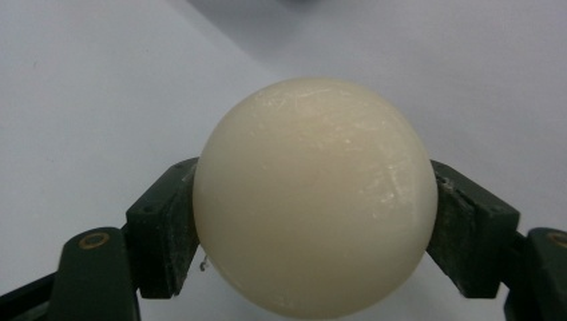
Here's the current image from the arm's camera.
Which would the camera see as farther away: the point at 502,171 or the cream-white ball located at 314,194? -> It would be the point at 502,171.
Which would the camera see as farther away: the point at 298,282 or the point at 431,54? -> It would be the point at 431,54.
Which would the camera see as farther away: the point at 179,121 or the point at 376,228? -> It would be the point at 179,121.
